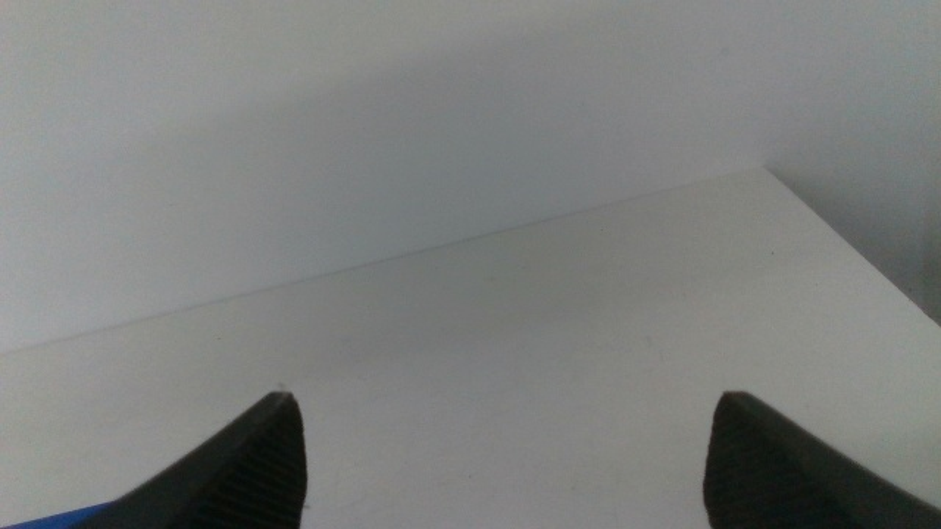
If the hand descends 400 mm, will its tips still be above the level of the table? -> no
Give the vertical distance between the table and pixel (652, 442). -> about 0 mm
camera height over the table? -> about 259 mm
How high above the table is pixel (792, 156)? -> about 0 mm
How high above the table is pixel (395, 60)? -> about 182 mm
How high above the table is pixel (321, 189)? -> about 89 mm
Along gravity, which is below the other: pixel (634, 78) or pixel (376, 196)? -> pixel (376, 196)
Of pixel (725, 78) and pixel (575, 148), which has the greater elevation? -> pixel (725, 78)
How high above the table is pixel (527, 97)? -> about 120 mm
